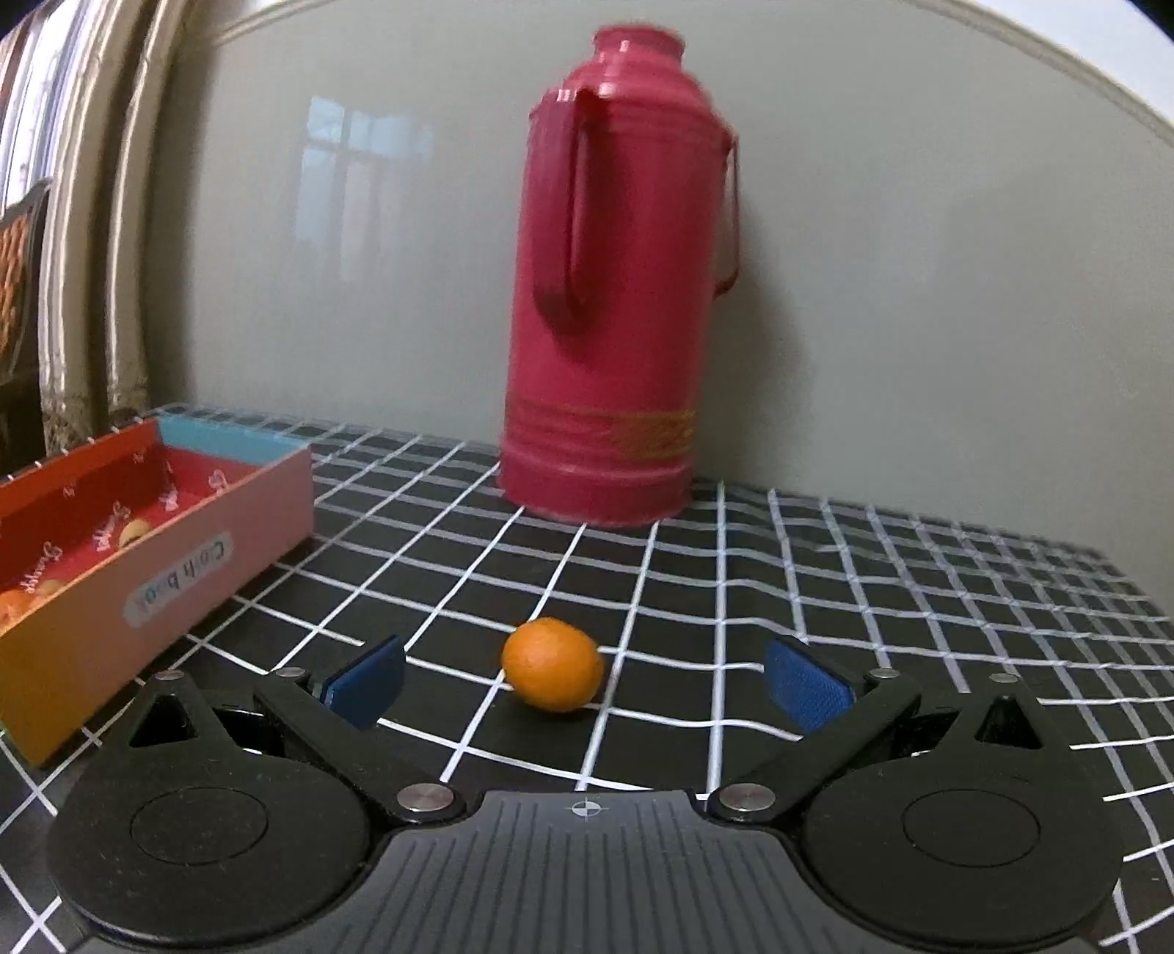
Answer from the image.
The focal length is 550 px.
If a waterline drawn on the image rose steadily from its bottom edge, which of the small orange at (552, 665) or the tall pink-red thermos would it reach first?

the small orange

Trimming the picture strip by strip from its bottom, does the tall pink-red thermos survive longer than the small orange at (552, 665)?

yes

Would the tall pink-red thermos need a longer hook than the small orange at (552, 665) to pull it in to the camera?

yes

